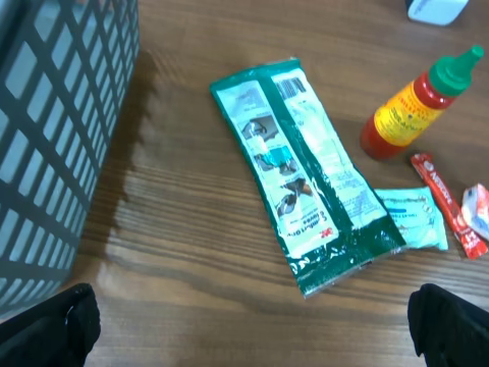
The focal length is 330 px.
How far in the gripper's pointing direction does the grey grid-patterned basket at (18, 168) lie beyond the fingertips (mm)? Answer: 103 mm
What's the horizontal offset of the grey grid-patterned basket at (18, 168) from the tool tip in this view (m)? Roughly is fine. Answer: Left: 0.14 m
